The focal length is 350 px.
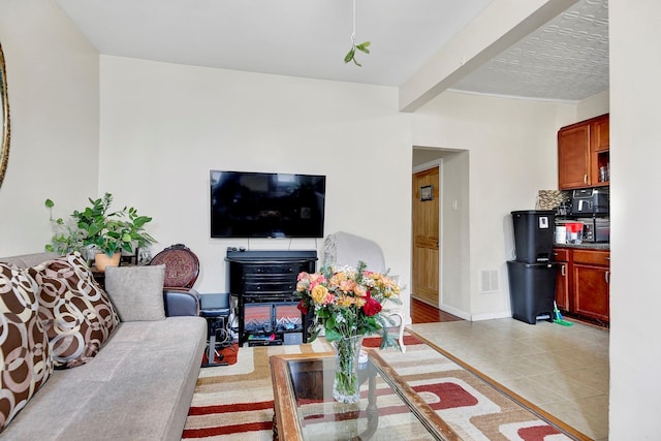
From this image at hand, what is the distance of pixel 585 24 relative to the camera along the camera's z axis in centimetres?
271

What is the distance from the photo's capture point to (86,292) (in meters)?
1.86

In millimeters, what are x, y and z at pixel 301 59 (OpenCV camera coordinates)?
(-281, -1537, 3299)

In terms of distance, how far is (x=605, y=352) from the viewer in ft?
10.1

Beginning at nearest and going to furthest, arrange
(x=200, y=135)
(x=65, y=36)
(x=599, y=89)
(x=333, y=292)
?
1. (x=333, y=292)
2. (x=65, y=36)
3. (x=200, y=135)
4. (x=599, y=89)

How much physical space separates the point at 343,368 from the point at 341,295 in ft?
1.09

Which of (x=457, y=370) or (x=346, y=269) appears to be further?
(x=457, y=370)

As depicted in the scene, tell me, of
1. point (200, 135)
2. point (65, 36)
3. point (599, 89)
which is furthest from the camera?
point (599, 89)

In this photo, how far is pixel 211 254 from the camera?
11.3 feet

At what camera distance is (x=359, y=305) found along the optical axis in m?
1.38

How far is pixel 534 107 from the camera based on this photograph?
4.45 metres

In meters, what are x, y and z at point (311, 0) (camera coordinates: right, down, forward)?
(-0.13, -1.54, 2.42)

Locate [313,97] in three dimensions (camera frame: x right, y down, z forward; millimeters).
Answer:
(-184, -1326, 3730)

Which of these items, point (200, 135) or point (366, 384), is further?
point (200, 135)

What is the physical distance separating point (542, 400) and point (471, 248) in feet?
7.11

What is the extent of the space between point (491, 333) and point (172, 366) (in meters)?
3.24

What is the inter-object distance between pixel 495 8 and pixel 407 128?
1656 millimetres

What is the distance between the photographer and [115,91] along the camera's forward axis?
326 centimetres

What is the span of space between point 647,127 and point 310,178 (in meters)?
2.59

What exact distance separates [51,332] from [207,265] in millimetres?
1880

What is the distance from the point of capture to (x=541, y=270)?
400cm

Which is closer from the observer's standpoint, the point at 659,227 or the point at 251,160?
the point at 659,227

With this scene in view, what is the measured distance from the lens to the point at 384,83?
3.85 m
